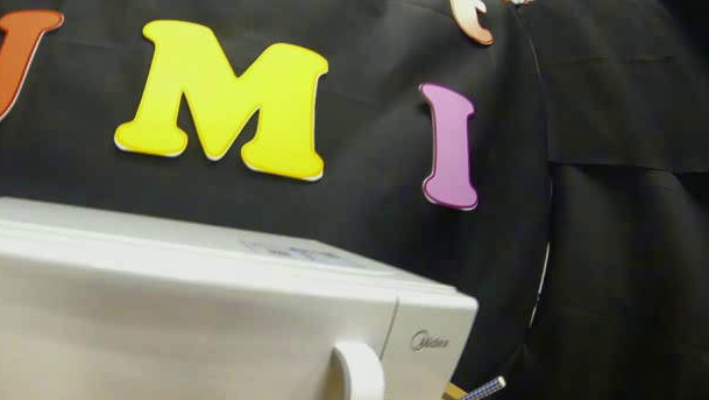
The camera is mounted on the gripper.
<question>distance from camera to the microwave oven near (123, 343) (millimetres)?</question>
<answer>111 millimetres</answer>
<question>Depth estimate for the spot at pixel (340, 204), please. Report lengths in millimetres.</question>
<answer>615 millimetres</answer>
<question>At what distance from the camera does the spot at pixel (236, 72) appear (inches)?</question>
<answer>22.0 inches</answer>
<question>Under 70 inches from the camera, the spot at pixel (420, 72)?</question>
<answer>yes</answer>
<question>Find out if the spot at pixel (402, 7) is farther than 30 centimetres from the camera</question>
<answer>yes</answer>
